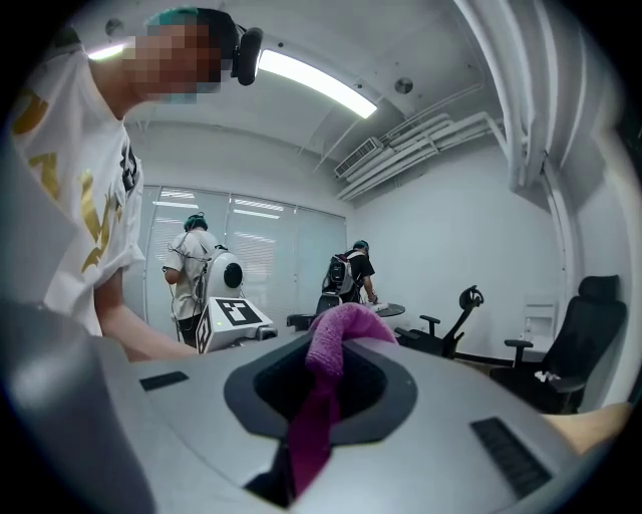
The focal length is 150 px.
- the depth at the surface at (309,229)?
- About 258.0cm
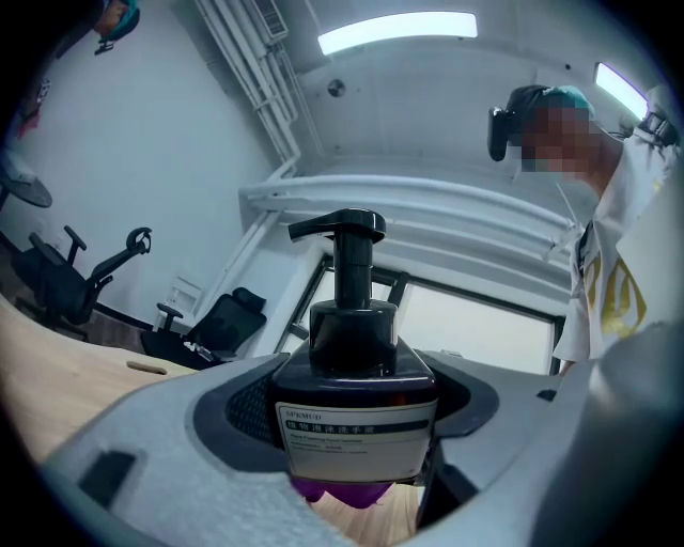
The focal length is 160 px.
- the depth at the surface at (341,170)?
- About 193.3cm
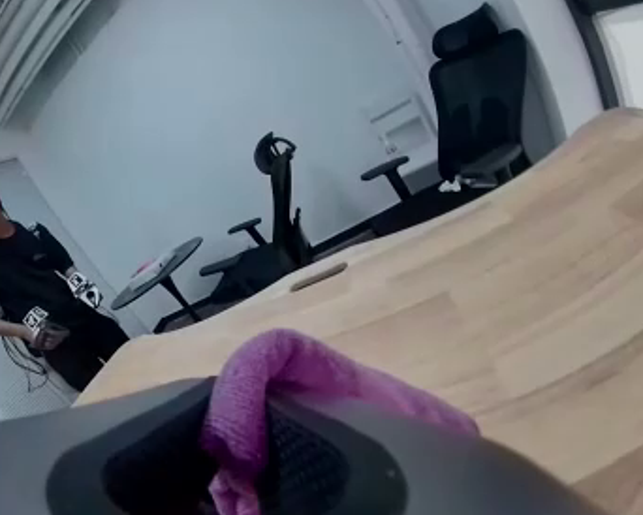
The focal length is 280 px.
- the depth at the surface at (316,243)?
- About 224.9cm
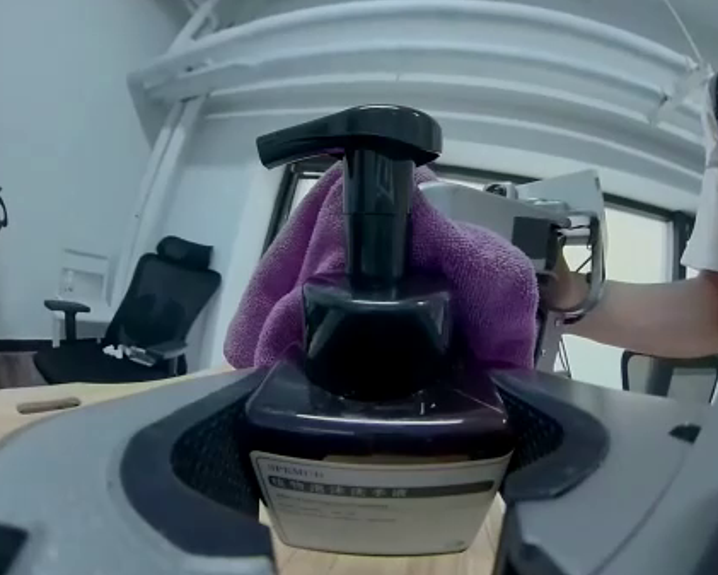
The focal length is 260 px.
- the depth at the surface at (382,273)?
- About 9.0cm
